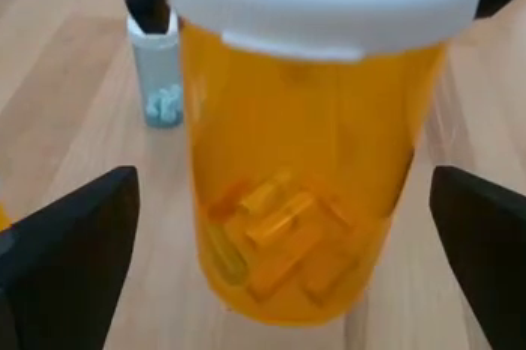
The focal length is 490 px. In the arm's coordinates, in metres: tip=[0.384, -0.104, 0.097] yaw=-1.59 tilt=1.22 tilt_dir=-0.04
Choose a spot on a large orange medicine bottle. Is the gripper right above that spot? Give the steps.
Large orange medicine bottle: at (310, 119)
Going straight down, the gripper lands: below the image
Error right in the image ~ -0.003 m
Error up in the image ~ -0.027 m, after correcting for the viewing angle (in raw pixels, the point is above the landing spot)
Image right, in the arm's axes = (cos(yaw), sin(yaw)) = (cos(-1.59), sin(-1.59)) = (-0.019, -1.000)
Image up, in the arm's axes = (-sin(yaw), cos(yaw)) = (1.000, -0.019)
Move = error right * image right + error up * image up = -0.003 * (-0.019, -1.000) + (-0.027) * (1.000, -0.019) = (-0.027, 0.004) m
Goal = tip + move = (0.384, -0.104) + (-0.027, 0.004) = (0.357, -0.100) m
Distance to move = sqrt((-0.027)**2 + 0.004**2) = 0.027 m
Lined up (within 0.02 m)? 0.027 >= 0.02, so no
